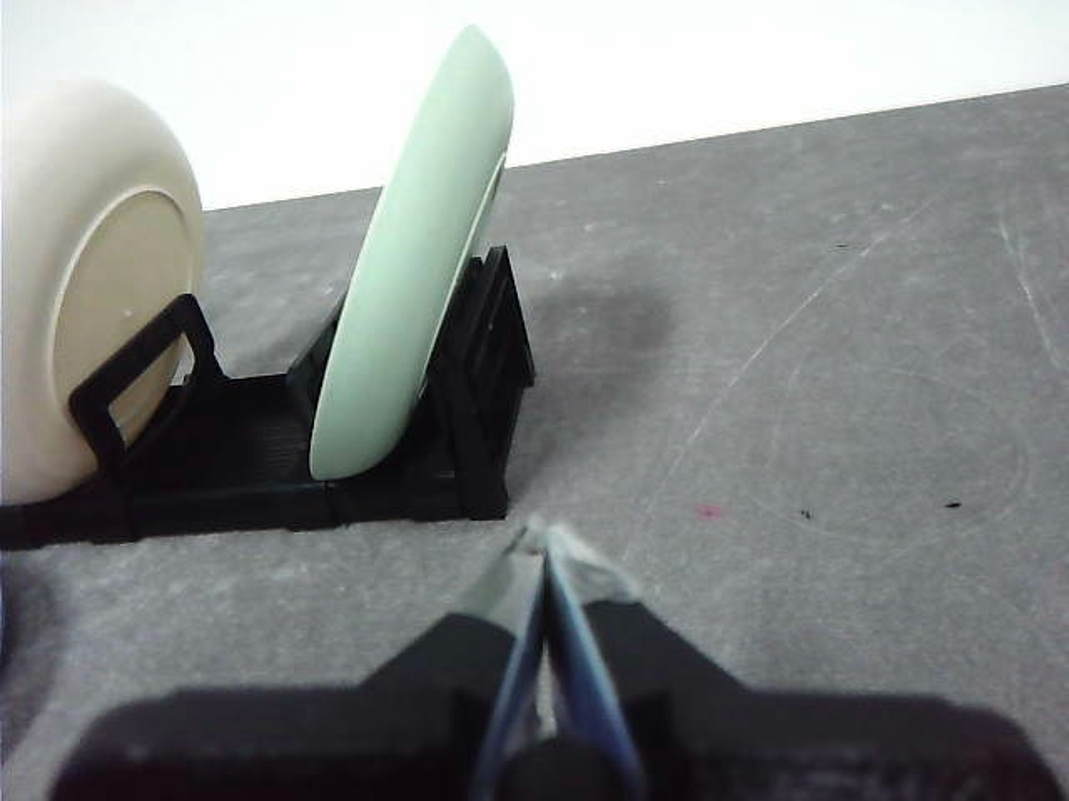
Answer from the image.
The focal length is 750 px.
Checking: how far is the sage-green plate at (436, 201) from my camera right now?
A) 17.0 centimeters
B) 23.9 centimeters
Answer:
B
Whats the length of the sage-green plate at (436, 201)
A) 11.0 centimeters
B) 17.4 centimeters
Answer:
B
